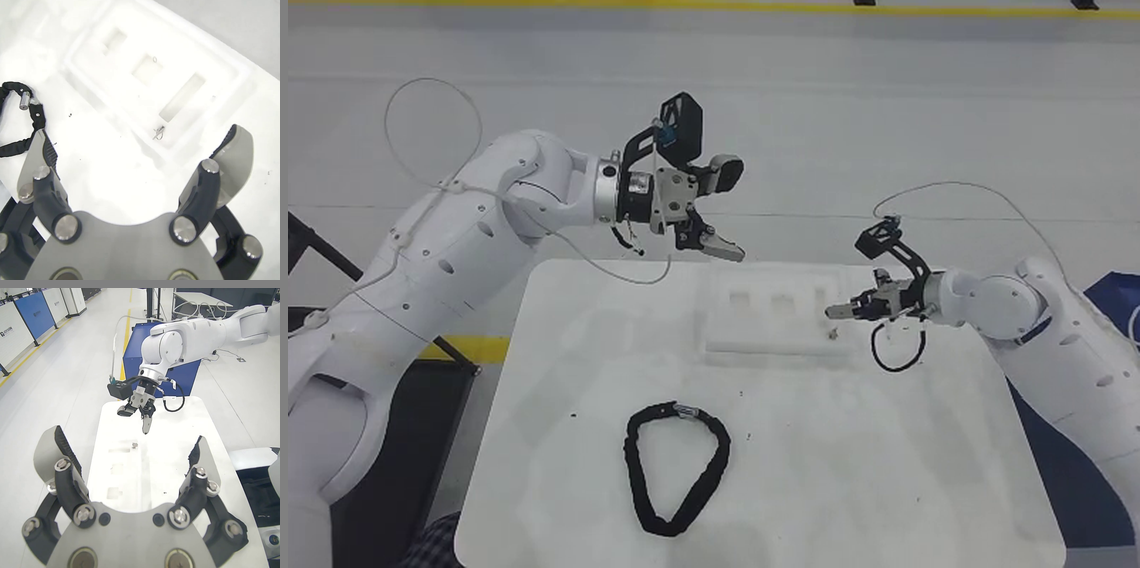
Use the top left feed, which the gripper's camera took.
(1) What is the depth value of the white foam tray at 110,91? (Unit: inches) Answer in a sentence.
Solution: From where the picture was taken, the white foam tray at 110,91 is about 11.7in away.
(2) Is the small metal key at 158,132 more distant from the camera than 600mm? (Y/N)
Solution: N.
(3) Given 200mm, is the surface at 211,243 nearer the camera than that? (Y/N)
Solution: N.
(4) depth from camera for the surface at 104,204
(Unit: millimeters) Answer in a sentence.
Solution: Looking through the camera, the surface at 104,204 is about 360mm away.
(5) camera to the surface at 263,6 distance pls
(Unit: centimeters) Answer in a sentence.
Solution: The surface at 263,6 appears at a camera distance of 74.0cm.
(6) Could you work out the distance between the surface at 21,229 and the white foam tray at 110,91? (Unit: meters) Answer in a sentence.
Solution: Between the surface at 21,229 and the white foam tray at 110,91, the distance is 0.262m.
